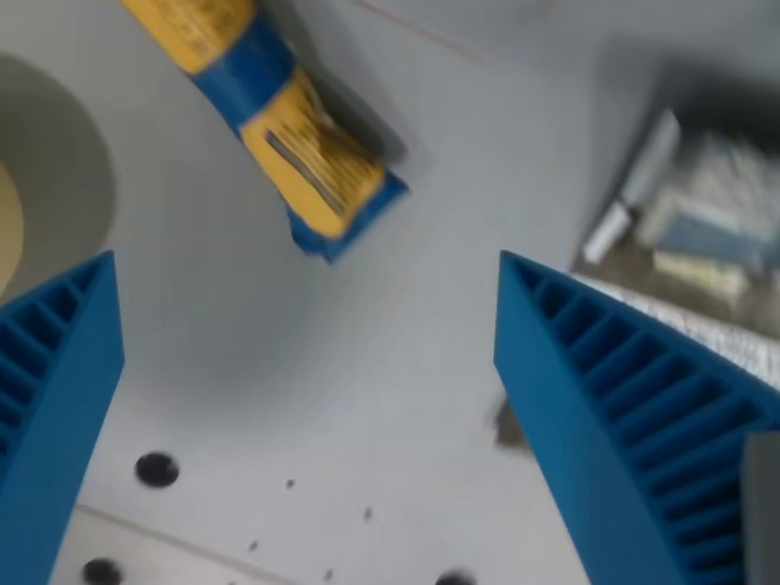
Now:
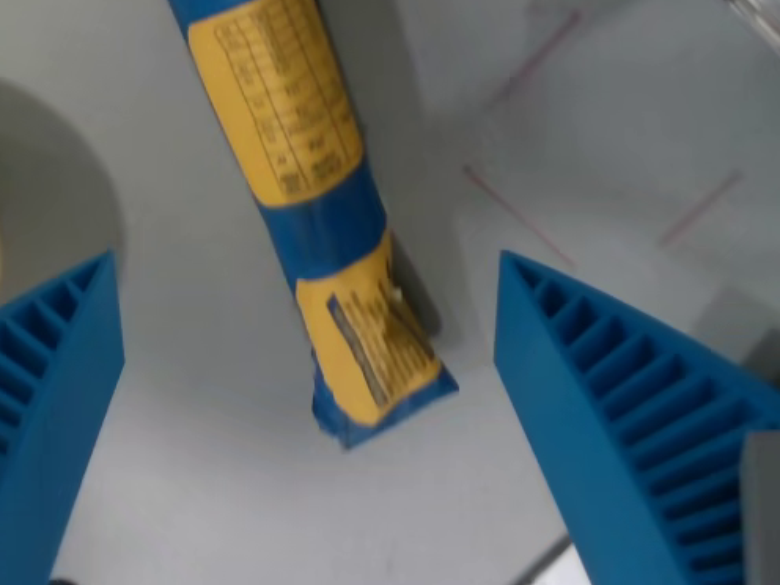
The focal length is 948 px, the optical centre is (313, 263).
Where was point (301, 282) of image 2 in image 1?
[241, 128]
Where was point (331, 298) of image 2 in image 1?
[267, 133]
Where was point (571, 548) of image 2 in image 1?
hidden
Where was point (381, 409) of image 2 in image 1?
[342, 218]
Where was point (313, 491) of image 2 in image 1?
[330, 319]
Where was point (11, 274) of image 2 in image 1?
[29, 204]
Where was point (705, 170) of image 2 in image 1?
out of view
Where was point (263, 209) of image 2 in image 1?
[190, 76]
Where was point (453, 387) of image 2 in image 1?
[403, 188]
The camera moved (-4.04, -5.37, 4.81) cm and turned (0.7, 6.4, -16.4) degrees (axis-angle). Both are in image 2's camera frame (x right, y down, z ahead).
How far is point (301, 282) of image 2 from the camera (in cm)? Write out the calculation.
Match in image 1: (241, 128)
Lens distortion: small
Corrected for the turn = (241, 128) rotated by (-0.7, -6.4, 16.4) degrees = (175, 108)
Shift in y = 108 - 282 = -174 px
Pixels from centre = 108 - 263 = -155 px
Depth = (focal length * move down - pixels from centre * move ahead) / shift = (948 * (-5.37) - (-155) * 4.81) / (-174) = (-5090.76 - (-745.55)) / (-174) = -4345.21 / (-174) = 25.0 cm
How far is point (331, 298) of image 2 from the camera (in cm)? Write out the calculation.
Match in image 1: (267, 133)
Lens distortion: small
Corrected for the turn = (267, 133) rotated by (-0.7, -6.4, 16.4) degrees = (199, 121)
Shift in y = 121 - 298 = -177 px
Pixels from centre = 121 - 263 = -142 px
Depth = (focal length * move down - pixels from centre * move ahead) / shift = (948 * (-5.37) - (-142) * 4.81) / (-177) = (-5090.76 - (-683.02)) / (-177) = -4407.74 / (-177) = 24.9 cm
